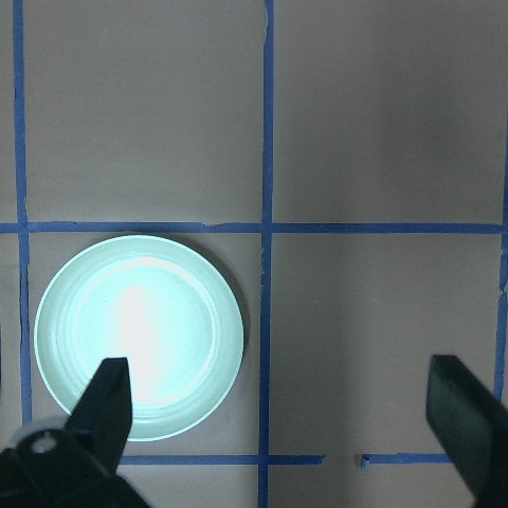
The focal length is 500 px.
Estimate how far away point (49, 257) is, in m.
0.486
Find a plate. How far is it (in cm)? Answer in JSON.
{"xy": [141, 298], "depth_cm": 48.3}
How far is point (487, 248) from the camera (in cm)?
49.3
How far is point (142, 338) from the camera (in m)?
0.486
